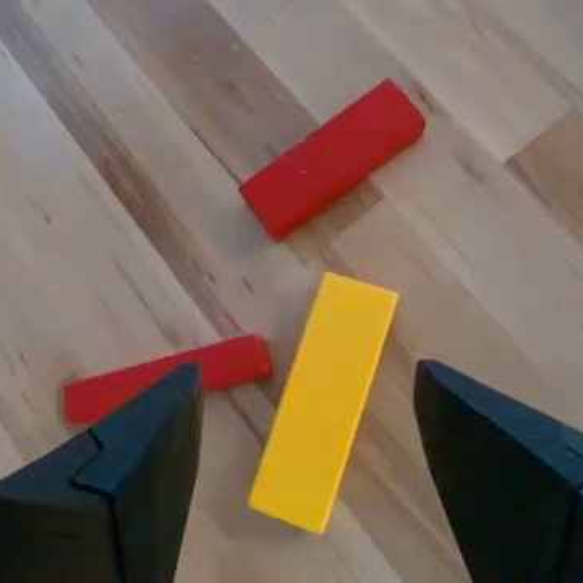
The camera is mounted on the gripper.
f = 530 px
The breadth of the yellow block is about 28 mm.
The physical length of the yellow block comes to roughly 90 mm.
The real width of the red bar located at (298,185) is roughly 27 mm.
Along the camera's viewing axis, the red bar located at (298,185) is 209 mm out.
